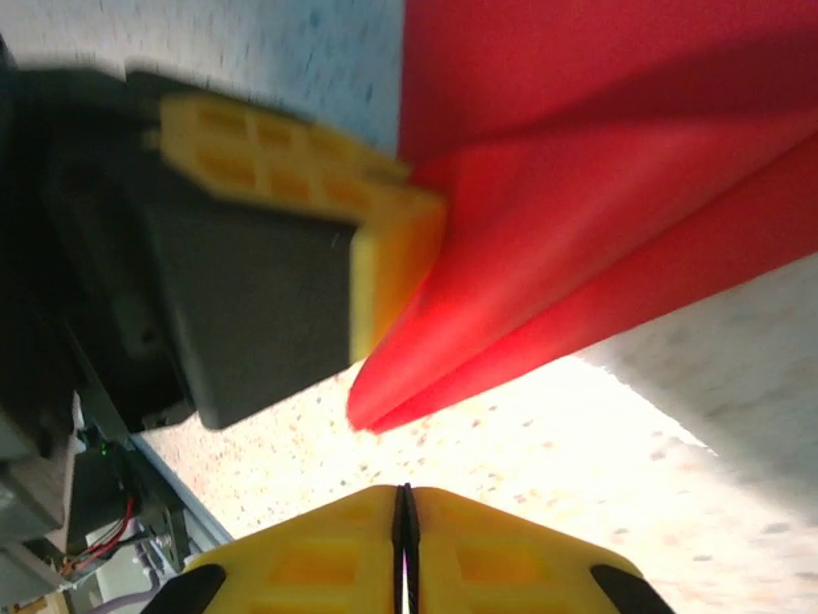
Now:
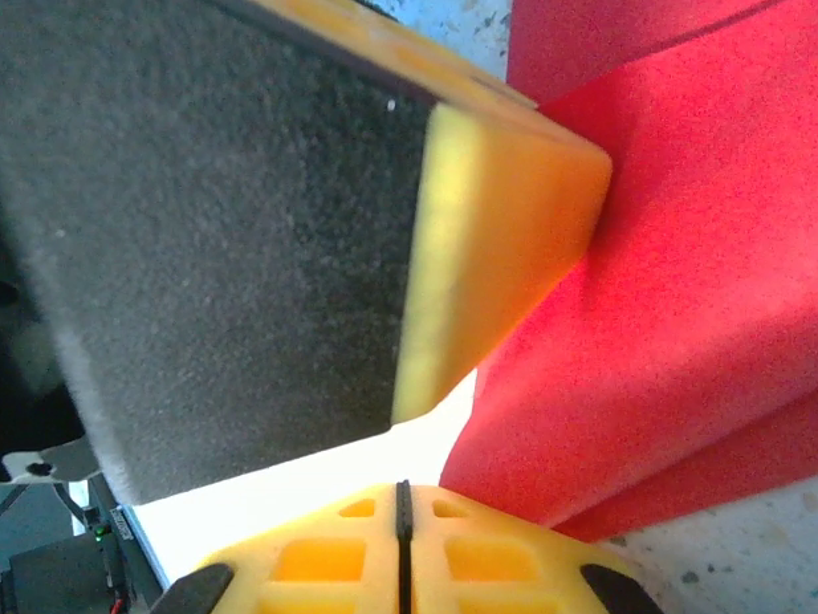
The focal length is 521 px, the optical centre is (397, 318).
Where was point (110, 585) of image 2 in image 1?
[122, 488]
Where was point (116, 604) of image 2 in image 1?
[129, 502]
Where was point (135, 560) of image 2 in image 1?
[139, 467]
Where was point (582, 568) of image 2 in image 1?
on the gripper
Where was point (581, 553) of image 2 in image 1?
on the gripper
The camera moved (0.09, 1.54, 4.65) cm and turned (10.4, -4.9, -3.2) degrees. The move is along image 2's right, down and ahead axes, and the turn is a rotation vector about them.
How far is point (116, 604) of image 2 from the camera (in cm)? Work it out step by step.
In image 1: (129, 502)
Lens distortion: small
With the camera's turn undone = (129, 502) rotated by (-10.4, 4.9, 3.2) degrees = (151, 591)
Shift in x = 151 - 116 = 35 px
Pixels from centre = 151 - 397 = -246 px
Depth = (focal length * move right - pixels from centre * move ahead) / shift = (521 * 0.09 - (-246) * 4.65) / 35 = (46.89 - (-1143.9)) / 35 = 1190.79 / 35 = 34.0 cm
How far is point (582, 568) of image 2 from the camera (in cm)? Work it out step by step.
In image 1: it moves with the camera, so can't triangulate
Estimated depth: about 6.2 cm
